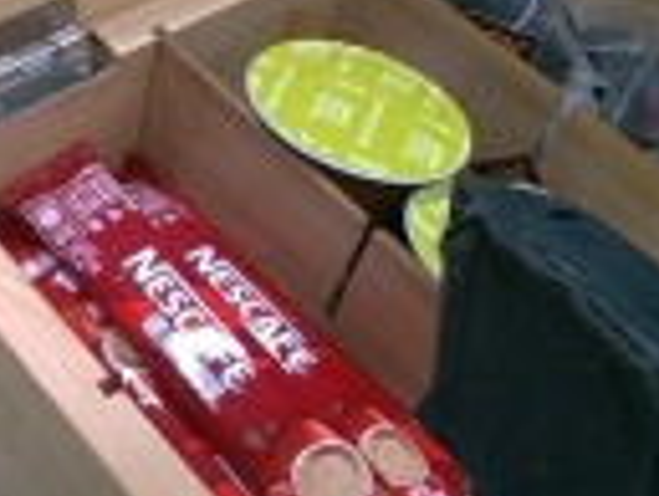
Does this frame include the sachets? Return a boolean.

True

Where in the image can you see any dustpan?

The camera can't see the dustpan from here.

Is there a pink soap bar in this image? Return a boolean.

False

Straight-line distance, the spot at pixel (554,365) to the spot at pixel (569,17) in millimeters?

~250 mm.

